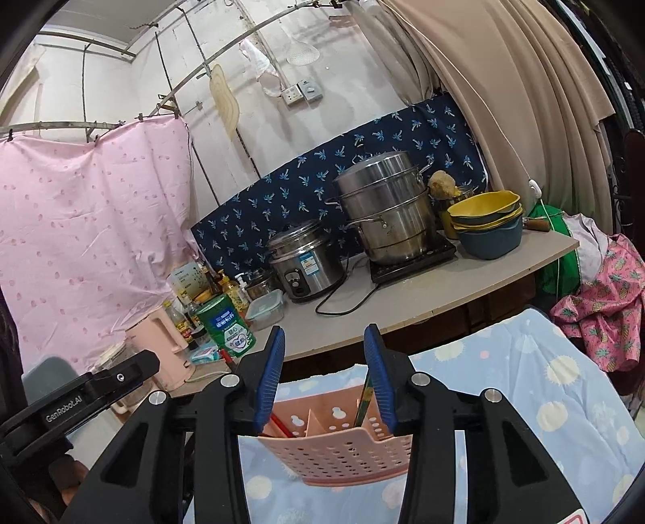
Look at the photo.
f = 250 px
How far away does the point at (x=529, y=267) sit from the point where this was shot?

It's roughly 462 millimetres from the lens.

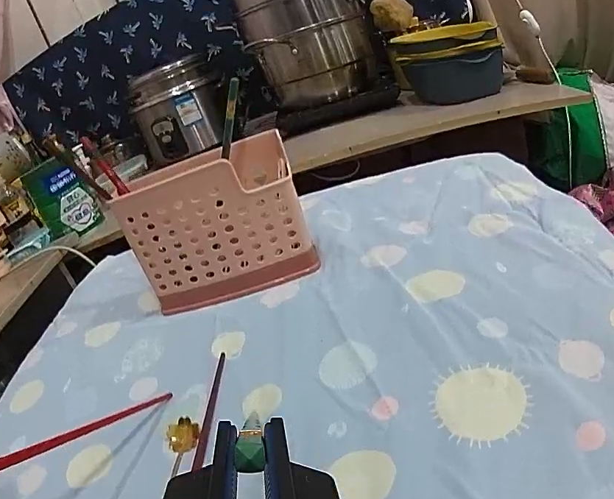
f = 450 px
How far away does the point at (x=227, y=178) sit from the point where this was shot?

It's roughly 428 millimetres from the lens.

